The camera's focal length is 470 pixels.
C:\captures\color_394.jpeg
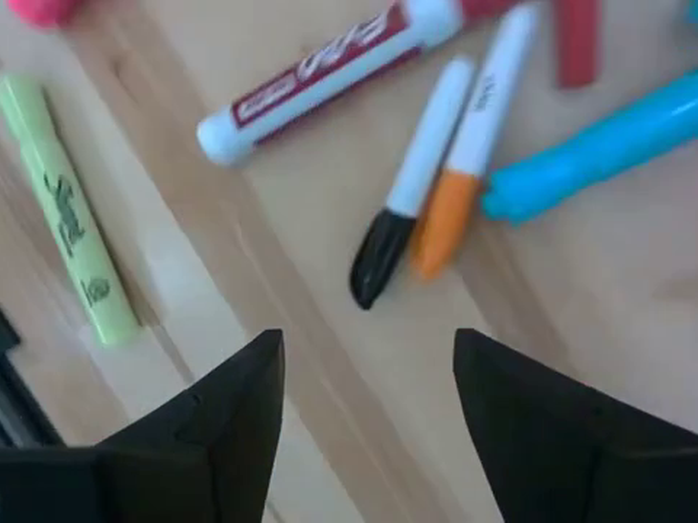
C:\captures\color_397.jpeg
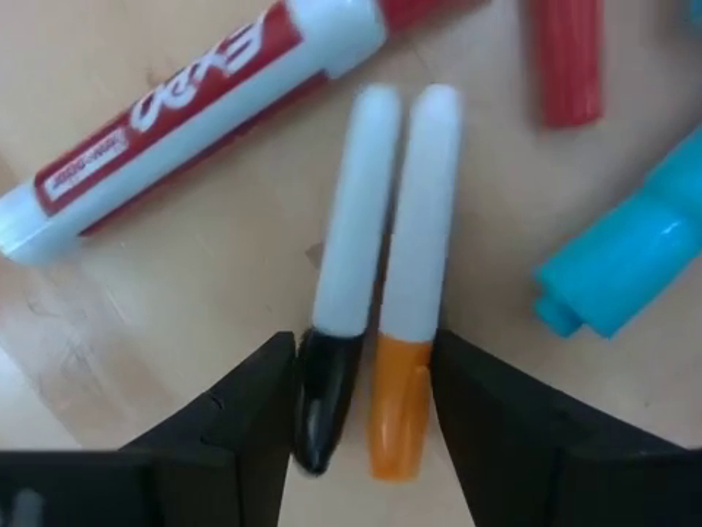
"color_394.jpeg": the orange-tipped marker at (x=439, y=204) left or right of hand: Right.
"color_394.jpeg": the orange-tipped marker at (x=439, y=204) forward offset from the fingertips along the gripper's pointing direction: 53 mm.
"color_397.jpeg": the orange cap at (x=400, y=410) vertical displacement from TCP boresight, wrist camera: Down 7 mm.
